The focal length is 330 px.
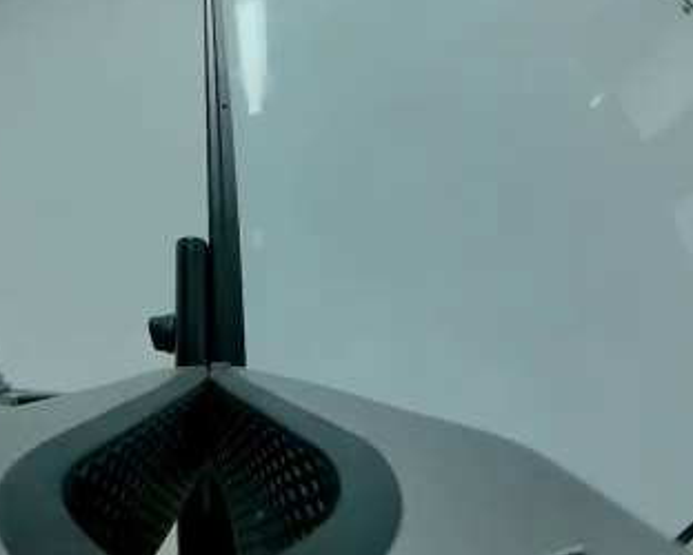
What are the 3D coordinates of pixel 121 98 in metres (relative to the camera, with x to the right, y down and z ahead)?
(-0.512, -0.418, 0.592)

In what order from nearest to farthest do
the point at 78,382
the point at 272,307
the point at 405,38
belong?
the point at 272,307, the point at 405,38, the point at 78,382

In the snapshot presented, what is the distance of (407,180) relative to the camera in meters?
0.234

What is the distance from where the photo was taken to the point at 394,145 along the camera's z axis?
0.238 m

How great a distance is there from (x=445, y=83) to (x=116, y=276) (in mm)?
598

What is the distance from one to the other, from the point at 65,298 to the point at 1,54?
0.918 metres

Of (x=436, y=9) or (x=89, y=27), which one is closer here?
(x=436, y=9)

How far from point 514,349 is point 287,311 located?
0.482 feet

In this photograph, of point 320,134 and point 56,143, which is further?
point 56,143

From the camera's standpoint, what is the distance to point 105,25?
0.617 meters

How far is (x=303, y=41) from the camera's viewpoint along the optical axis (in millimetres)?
242

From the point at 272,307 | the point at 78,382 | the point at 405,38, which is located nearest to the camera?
the point at 272,307

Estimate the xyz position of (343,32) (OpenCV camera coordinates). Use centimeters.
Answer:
(1.2, -21.0, 25.5)

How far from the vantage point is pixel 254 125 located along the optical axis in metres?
0.210

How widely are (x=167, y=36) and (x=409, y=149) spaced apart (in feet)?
2.733

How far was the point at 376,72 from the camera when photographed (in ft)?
0.824

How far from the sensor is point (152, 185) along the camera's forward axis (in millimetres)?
574

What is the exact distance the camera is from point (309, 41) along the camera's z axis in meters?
0.244

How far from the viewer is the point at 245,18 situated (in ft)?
0.762

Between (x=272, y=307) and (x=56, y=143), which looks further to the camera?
(x=56, y=143)

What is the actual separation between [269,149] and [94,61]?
2.789ft

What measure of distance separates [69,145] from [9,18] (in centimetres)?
79.0

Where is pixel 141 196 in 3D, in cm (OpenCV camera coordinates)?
(-39.8, -15.1, 56.5)
